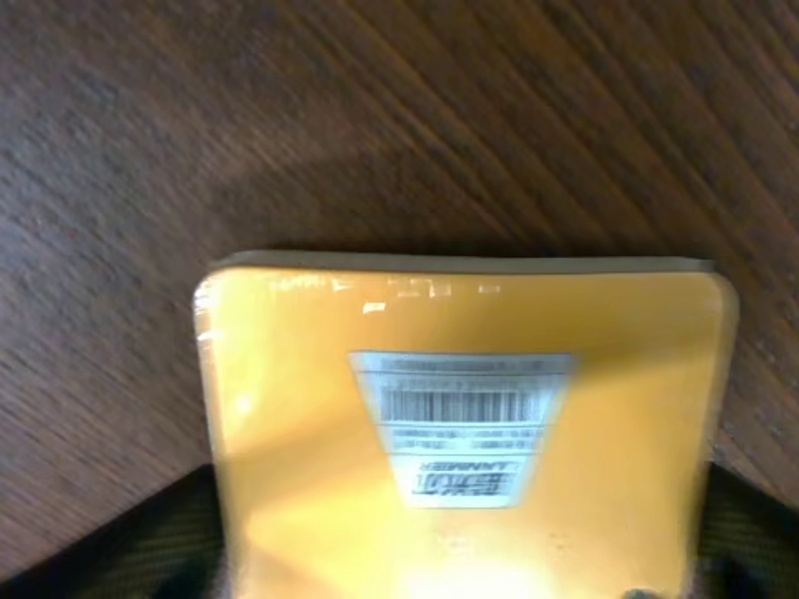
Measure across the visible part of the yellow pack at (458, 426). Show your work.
Physical span ≈ 7.9 cm
Edge pixels: (210, 424), (711, 429)
Apparent span = √((711 - 210)² + (429 - 424)²) = 501 px
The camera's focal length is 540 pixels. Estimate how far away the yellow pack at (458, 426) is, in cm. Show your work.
Distance from the camera = focal length · physical span / apparent span = 540 · 7.9 / 501 = 8.5 cm
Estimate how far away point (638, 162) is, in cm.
8.9
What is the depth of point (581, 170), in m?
0.089
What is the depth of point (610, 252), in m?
0.093
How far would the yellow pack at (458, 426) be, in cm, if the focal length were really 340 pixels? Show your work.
Distance from the camera = focal length · physical span / apparent span = 340 · 7.9 / 501 = 5.4 cm
